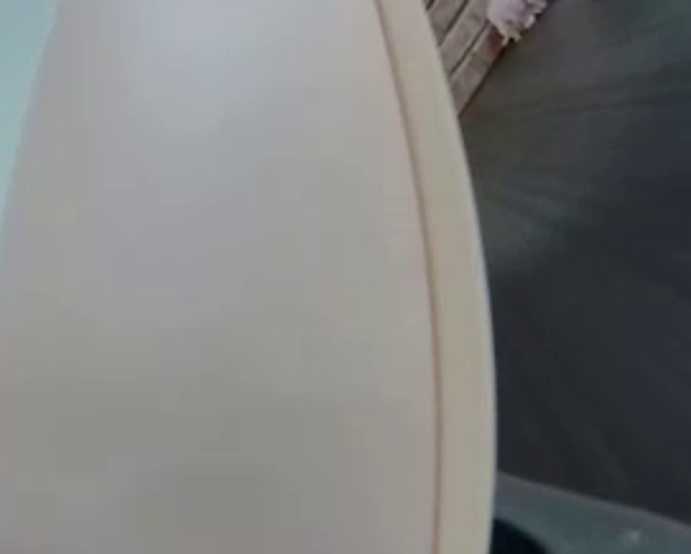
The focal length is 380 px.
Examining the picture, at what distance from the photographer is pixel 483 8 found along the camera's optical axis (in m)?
0.740

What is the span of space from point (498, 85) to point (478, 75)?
13.8 cm

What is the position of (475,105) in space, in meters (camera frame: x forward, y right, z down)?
(0.737, 0.268, -0.325)

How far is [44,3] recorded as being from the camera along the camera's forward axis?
0.596 metres

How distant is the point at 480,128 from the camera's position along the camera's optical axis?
635 mm

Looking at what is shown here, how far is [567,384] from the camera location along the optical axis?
0.215 meters

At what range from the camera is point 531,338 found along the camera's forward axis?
0.266 m

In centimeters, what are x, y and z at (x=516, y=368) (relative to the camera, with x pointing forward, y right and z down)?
(25.9, 11.4, 6.0)

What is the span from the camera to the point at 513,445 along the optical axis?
0.716 feet

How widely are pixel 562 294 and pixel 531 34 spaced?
2.024 feet

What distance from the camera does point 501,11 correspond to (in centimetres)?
68.2

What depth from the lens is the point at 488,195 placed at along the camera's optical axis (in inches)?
18.52

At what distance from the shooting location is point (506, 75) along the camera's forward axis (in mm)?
664

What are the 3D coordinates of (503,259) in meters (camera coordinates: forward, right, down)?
(0.359, 0.144, -0.015)
